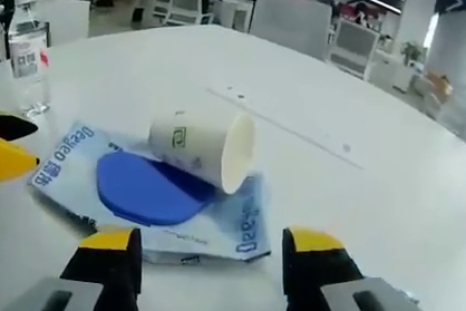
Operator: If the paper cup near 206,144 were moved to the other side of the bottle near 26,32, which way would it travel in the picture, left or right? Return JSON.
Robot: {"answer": "left"}
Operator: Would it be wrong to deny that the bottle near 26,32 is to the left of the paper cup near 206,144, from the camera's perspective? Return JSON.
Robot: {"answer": "yes"}
